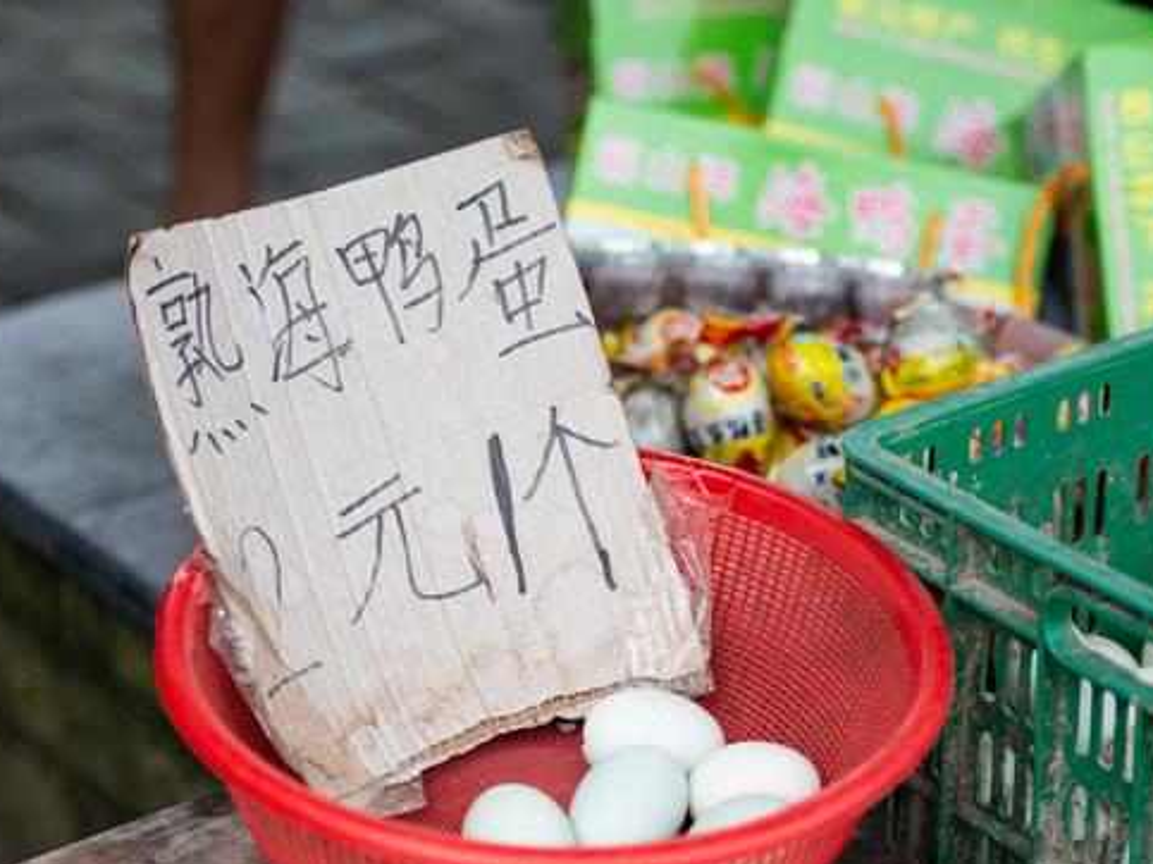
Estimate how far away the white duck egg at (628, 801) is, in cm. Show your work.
Edges: (571, 801), (688, 800)
True size ≈ 9.0 cm
Size in pixels = √((688 − 571)² + (801 − 800)²) = 117 px
Focal length ≈ 1990 px
Distance = focal length × true size ÷ size in pixels = 1990 × 9.0 ÷ 117 = 153.1 cm
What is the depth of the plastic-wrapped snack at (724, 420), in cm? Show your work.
Edges: (730, 353), (730, 466)
True size ≈ 12.6 cm
Size in pixels = 466 − 353 = 113 px
Distance = focal length × true size ÷ size in pixels = 1990 × 12.6 ÷ 113 = 221.9 cm
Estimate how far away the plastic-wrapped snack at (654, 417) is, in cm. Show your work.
Edges: (653, 383), (653, 450)
True size ≈ 7.6 cm
Size in pixels = 450 − 383 = 67 px
Distance = focal length × true size ÷ size in pixels = 1990 × 7.6 ÷ 67 = 225.7 cm
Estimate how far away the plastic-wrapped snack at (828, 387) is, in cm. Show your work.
Edges: (768, 383), (877, 384)
True size ≈ 12.1 cm
Size in pixels = √((877 − 768)² + (384 − 383)²) = 109 px
Distance = focal length × true size ÷ size in pixels = 1990 × 12.1 ÷ 109 = 220.9 cm
